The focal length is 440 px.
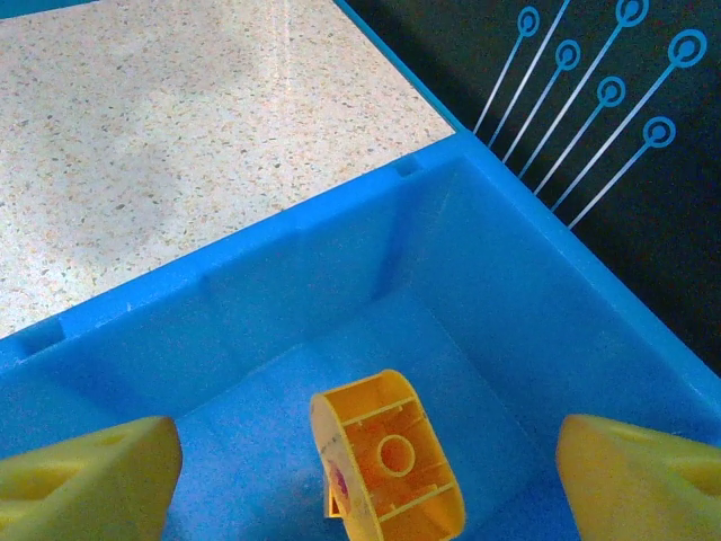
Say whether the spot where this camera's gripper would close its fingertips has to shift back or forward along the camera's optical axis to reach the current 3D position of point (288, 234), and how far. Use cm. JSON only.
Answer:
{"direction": "forward", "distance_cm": 6.0}

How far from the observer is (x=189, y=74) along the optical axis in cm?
34.6

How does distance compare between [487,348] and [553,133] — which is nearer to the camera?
[487,348]

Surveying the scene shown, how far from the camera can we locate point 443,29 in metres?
0.351

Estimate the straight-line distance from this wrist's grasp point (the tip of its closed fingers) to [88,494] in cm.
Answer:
5.1

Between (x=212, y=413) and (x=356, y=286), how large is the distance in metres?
0.098

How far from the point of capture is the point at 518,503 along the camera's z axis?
205mm

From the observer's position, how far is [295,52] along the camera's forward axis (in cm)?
37.5

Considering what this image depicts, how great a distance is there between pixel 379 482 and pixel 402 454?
1.2 cm

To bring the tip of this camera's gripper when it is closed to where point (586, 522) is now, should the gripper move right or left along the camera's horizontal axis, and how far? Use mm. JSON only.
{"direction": "right", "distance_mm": 41}

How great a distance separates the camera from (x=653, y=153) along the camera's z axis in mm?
255

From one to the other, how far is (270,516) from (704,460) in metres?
0.187

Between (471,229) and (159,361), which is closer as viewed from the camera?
(159,361)

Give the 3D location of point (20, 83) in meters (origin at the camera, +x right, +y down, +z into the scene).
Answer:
(-0.251, -0.140, 0.320)

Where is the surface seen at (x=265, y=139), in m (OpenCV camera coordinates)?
(-0.071, -0.100, 0.323)

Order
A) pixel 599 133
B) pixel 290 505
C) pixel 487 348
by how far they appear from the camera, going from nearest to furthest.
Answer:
pixel 290 505
pixel 487 348
pixel 599 133

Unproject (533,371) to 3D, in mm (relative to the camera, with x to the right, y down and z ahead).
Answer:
(80, 45, 206)

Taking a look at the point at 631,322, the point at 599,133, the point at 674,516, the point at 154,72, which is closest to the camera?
the point at 674,516

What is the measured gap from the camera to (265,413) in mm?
227

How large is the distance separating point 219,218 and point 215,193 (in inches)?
0.81

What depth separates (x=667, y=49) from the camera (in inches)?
8.97

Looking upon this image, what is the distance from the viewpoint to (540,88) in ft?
0.983

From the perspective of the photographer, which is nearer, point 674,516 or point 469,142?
point 674,516

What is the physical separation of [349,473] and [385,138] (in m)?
0.260

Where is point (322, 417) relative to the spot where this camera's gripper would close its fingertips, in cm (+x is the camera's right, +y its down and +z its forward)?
(-1.6, 1.8, 6.9)

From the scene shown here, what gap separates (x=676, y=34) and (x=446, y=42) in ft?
0.566

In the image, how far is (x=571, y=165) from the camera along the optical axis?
0.998 ft
